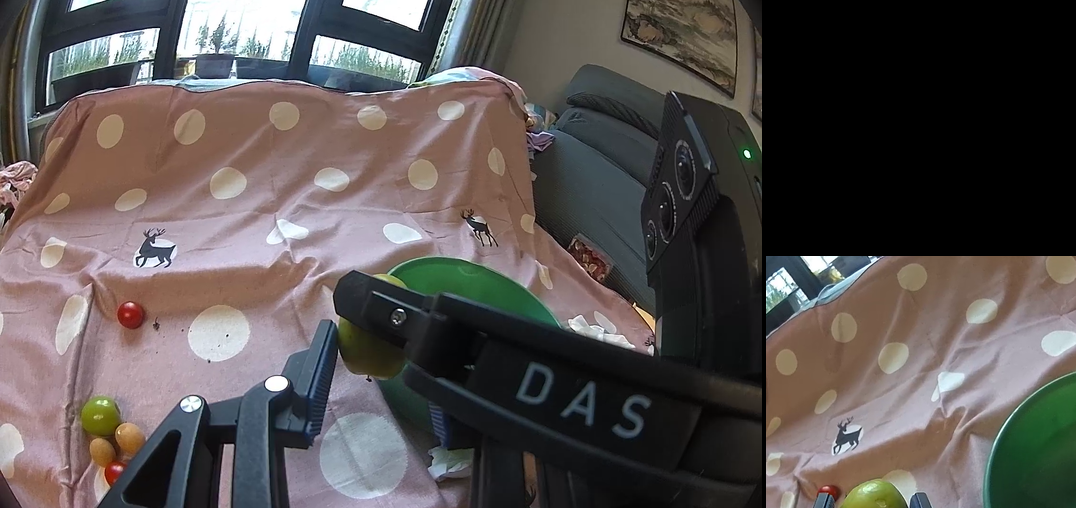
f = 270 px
Prompt: Please tell me the depth of the spot at (1022, 371) as seen from the camera. A rough figure will do.
Response: 361 millimetres.

Prompt: Tell me the distance between the spot at (923, 459) and the spot at (1017, 441). A rough figure will do.
Response: 141 millimetres.

Prompt: Range to the spot at (879, 367)? A rough figure will do.
Response: 533 millimetres.

Prompt: Need depth of the spot at (923, 459) from the camera. A rough figure will do.
Response: 322 millimetres.

Prompt: Estimate the real-world distance between the spot at (775, 483) and the spot at (879, 367). A rough figure will do.
Response: 305 millimetres.

Prompt: Find the distance between the spot at (831, 490) and the camera. A rough figure will do.
Response: 336 millimetres.

Prompt: Which is closer: the spot at (1029, 429), the spot at (775, 483)?
Response: The spot at (1029, 429).

Prompt: does the spot at (1017, 441) sit further than 410 millimetres away from the lens
(Y/N)
Response: N.

